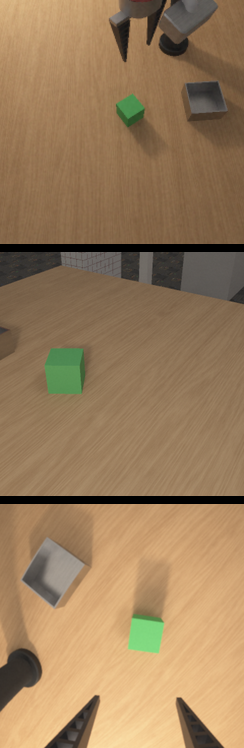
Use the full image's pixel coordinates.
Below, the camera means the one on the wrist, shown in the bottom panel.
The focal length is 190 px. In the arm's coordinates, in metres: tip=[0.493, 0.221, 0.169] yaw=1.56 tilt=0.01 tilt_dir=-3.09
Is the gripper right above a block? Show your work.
Block: at (145, 633)
Spot straight below the gripper: (139, 636)
Offset right in the picture ~ 0.010 m
Offset up in the picture ~ 0.005 m
Picture right, in the arm's axes = (cos(yaw), sin(yaw)) = (cos(1.56), sin(1.56)) = (0.011, 1.000)
Picture up, in the arm's axes = (-sin(yaw), cos(yaw)) = (-1.000, 0.011)
Move = offset right * picture right + offset up * picture up = 0.010 * (0.011, 1.000) + 0.005 * (-1.000, 0.011) = (-0.005, 0.010) m
New position = tip + move = (0.493, 0.221) + (-0.005, 0.010) = (0.488, 0.231) m
Distance to move = sqrt((-0.005)**2 + 0.010**2) = 0.011 m
Lined up (within 0.02 m)? 0.011 < 0.02, so yes
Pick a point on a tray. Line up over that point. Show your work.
Tray: at (54, 573)
Spot straight below the gripper: (139, 636)
Offset right in the picture ~ -0.165 m
Offset up in the picture ~ 0.107 m
Picture right, in the arm's axes = (cos(yaw), sin(yaw)) = (cos(1.56), sin(1.56)) = (0.011, 1.000)
Picture up, in the arm's axes = (-sin(yaw), cos(yaw)) = (-1.000, 0.011)
Move = offset right * picture right + offset up * picture up = -0.165 * (0.011, 1.000) + 0.107 * (-1.000, 0.011) = (-0.109, -0.164) m
New position = tip + move = (0.493, 0.221) + (-0.109, -0.164) = (0.384, 0.057) m
Distance to move = sqrt((-0.109)**2 + (-0.164)**2) = 0.197 m
Already lined up (within 0.02 m)? 0.197 >= 0.02, so no
